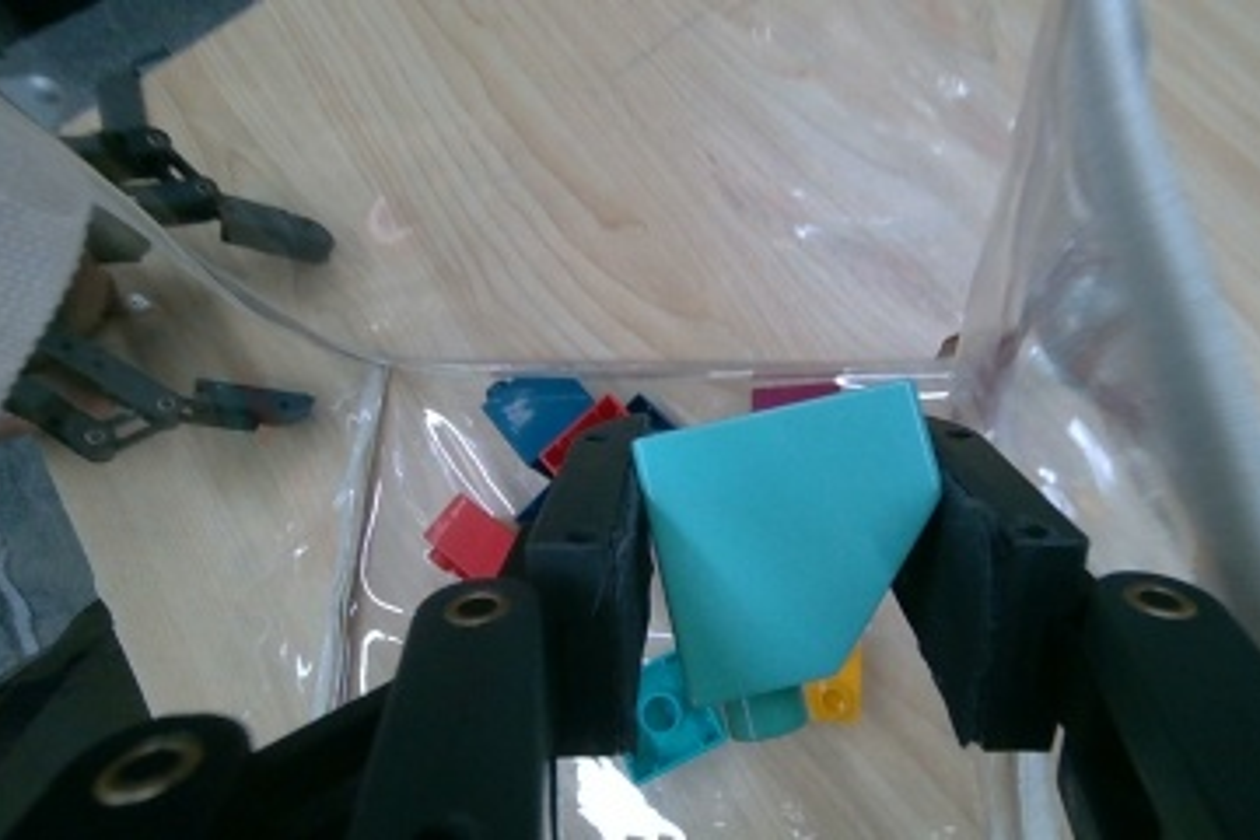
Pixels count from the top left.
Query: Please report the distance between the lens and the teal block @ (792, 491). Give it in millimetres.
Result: Around 84 millimetres
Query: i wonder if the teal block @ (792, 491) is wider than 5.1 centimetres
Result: Nope
